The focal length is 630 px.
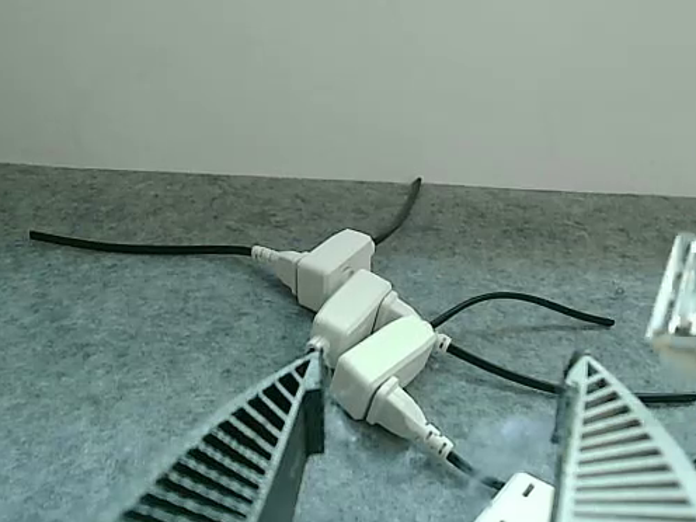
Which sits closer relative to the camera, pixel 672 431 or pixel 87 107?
pixel 672 431

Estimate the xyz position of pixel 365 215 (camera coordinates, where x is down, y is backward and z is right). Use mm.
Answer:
(-31, -435, 12)

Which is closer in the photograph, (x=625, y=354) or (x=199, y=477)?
(x=199, y=477)

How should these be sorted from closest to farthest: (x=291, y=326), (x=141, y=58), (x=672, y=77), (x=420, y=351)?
(x=420, y=351), (x=291, y=326), (x=141, y=58), (x=672, y=77)

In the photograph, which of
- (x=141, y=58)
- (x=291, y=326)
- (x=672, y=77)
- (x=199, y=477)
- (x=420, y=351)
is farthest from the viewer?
(x=672, y=77)

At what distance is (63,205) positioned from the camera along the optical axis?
405 mm

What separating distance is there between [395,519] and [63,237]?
24.8 cm

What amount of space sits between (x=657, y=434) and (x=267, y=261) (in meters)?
0.279

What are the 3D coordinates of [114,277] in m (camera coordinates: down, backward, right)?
(0.009, -0.349, -0.128)

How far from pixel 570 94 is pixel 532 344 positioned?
0.215m

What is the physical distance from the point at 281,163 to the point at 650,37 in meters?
0.274

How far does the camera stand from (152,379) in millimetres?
288

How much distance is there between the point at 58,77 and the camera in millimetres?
419

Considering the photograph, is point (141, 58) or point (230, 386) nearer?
point (230, 386)

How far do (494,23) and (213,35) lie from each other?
7.33 inches

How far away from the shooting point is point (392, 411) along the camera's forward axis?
0.265 metres

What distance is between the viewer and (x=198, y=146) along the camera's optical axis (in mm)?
453

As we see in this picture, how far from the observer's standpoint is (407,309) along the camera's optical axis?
314 millimetres

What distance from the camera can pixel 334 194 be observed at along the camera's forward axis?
45.5cm

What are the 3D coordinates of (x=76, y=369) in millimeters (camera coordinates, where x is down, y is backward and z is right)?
(49, -288, -123)

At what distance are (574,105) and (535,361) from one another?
0.227 meters

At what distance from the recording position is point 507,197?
18.94 inches

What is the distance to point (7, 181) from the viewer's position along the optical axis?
42.3 cm
